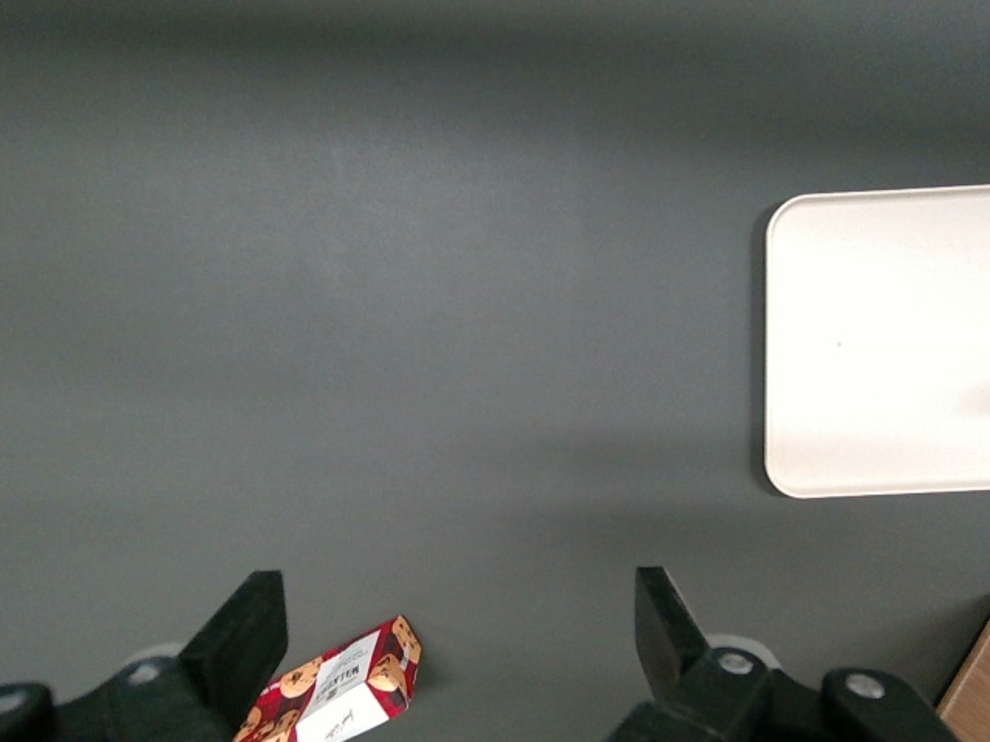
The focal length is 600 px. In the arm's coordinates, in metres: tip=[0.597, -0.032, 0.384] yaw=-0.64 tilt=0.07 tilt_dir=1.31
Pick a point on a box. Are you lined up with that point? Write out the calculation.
Box: pixel (356, 687)
Spot straight below the gripper: (494, 393)
Gap right in the image: about -0.115 m
Gap up in the image: about -0.233 m
Image right, in the arm's axes = (cos(yaw), sin(yaw)) = (cos(-0.64), sin(-0.64)) = (0.802, -0.597)
Image up, in the arm's axes = (-sin(yaw), cos(yaw)) = (0.597, 0.802)
Move = gap right * image right + gap up * image up = -0.115 * (0.802, -0.597) + (-0.233) * (0.597, 0.802) = (-0.231, -0.118) m
Goal = tip + move = (0.597, -0.032) + (-0.231, -0.118) = (0.366, -0.150) m
Distance to move = sqrt((-0.231)^2 + (-0.118)^2) = 0.259 m
Lined up (within 0.02 m)? 0.259 >= 0.02, so no
